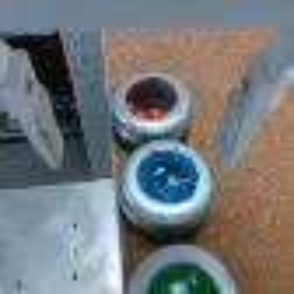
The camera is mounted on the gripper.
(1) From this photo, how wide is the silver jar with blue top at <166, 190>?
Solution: approximately 2.5 inches
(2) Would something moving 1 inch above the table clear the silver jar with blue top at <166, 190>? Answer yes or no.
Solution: no
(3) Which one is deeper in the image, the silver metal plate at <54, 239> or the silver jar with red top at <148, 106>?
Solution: the silver metal plate
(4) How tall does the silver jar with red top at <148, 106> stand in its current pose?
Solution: approximately 1.6 inches
